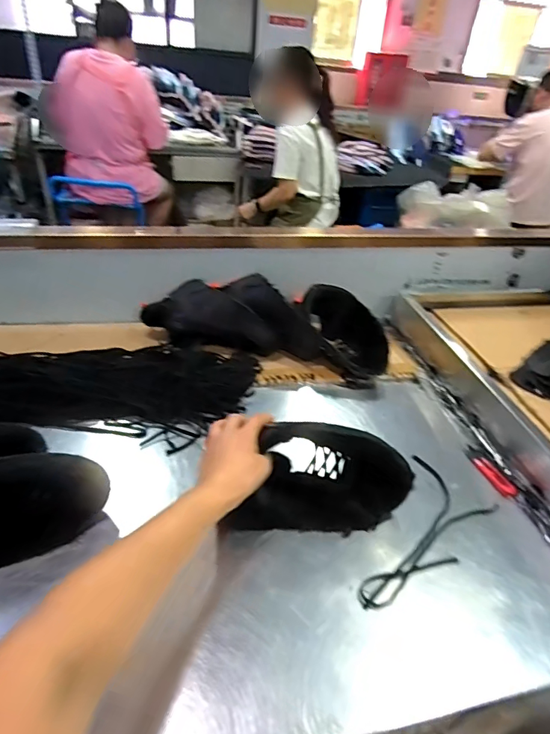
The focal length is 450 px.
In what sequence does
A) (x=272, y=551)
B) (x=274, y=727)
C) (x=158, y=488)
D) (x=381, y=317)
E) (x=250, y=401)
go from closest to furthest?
(x=274, y=727)
(x=272, y=551)
(x=158, y=488)
(x=250, y=401)
(x=381, y=317)

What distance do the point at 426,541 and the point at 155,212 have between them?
200.1 cm

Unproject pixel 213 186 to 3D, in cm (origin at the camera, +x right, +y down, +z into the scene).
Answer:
(-31.7, -92.8, 233.9)

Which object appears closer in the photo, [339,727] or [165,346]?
[339,727]

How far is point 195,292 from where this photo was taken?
761 mm

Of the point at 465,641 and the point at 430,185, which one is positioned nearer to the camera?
the point at 465,641

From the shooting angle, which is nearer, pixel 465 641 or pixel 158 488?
pixel 465 641

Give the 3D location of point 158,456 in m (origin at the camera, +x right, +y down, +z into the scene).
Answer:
(-0.155, 0.119, 0.604)

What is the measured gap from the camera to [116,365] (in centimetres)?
69.1

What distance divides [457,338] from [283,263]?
1.347ft

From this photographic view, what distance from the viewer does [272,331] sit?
2.652 feet

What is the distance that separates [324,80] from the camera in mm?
1781

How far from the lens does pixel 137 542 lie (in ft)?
1.226

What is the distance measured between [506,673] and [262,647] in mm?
238

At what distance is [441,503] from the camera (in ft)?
1.926

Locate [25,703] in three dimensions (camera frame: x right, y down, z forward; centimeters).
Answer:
(-13.6, 18.3, 25.0)

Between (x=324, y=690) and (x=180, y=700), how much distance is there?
0.131m

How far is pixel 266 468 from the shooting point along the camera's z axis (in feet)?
1.642

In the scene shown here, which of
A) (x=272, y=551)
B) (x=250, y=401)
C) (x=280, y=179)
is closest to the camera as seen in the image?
(x=272, y=551)

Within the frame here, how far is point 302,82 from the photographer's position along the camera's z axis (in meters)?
1.834

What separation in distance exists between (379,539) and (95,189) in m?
1.811

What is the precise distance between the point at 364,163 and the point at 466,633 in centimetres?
214.5

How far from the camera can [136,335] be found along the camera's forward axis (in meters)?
0.826
